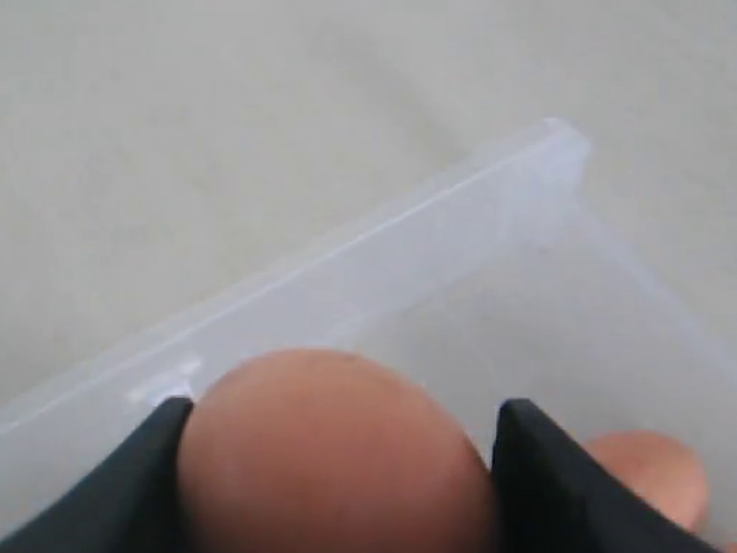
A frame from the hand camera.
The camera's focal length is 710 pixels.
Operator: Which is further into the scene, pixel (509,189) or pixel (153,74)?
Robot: pixel (153,74)
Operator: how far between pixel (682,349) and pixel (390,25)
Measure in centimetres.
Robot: 24 cm
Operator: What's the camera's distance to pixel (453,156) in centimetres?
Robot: 36 cm
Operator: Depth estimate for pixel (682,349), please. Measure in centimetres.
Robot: 30 cm
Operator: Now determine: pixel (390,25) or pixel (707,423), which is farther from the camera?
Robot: pixel (390,25)
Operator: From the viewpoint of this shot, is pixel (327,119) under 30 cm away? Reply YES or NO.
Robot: NO
